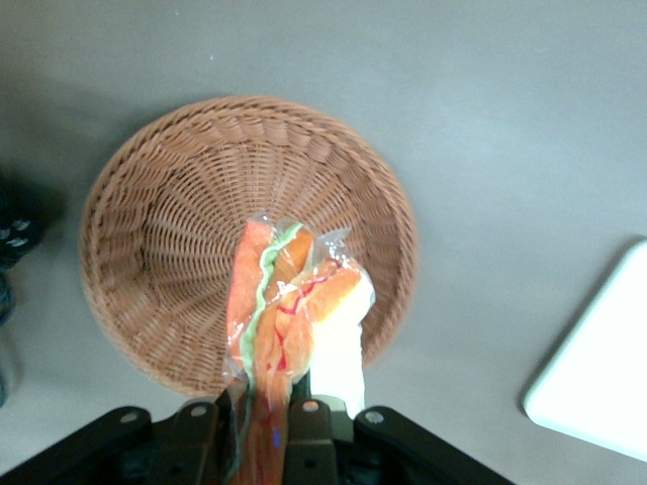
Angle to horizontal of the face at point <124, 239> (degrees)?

59

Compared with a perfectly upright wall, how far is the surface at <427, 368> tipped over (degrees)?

90

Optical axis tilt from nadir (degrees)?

19

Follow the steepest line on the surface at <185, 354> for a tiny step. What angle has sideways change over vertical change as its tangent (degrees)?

35

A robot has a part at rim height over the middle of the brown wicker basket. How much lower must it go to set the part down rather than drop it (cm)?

4.4

